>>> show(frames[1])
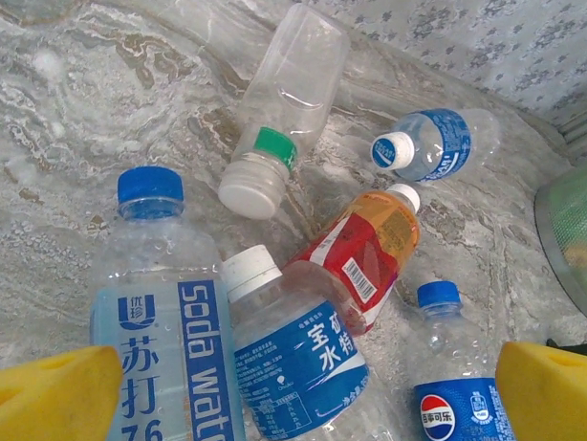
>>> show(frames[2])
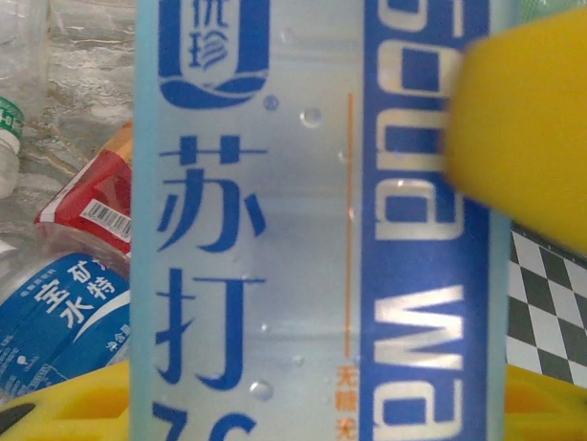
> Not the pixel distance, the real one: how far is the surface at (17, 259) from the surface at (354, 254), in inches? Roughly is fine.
About 7 inches apart.
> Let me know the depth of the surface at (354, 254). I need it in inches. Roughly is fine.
2 inches or so.
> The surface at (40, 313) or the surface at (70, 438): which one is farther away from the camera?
Looks like the surface at (40, 313).
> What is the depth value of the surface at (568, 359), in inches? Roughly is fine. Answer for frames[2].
It's roughly 13 inches from the lens.
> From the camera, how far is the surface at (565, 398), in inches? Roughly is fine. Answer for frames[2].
About 3 inches from the camera.
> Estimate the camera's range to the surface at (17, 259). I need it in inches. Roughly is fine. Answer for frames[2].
Maybe 7 inches.
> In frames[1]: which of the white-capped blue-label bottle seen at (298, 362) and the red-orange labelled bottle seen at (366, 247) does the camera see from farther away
The red-orange labelled bottle is further away.
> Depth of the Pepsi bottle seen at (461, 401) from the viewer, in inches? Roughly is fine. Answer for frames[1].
Looks like 9 inches.
